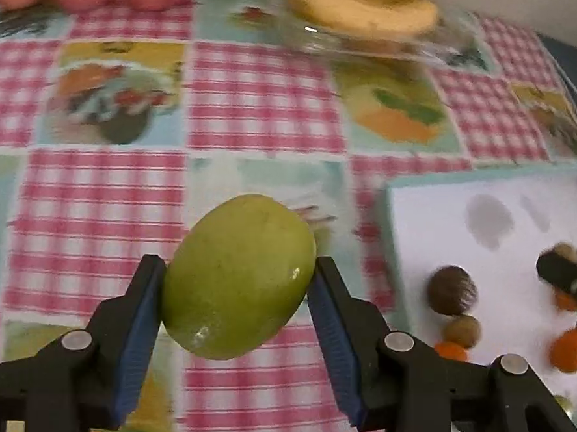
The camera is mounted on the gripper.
A robot reported the green fruit @ [238, 275] as the less distant object compared with the dark brown fruit @ [451, 287]. Was that report accurate?
yes
If this photo were rotated 90 degrees clockwise, would the dark brown fruit @ [451, 287] end up below or above the green fruit @ [238, 275]?
below
Suppose each object is pasted where the other one was. Is the dark brown fruit @ [451, 287] now to the left or right of the green fruit @ [238, 275]?
left
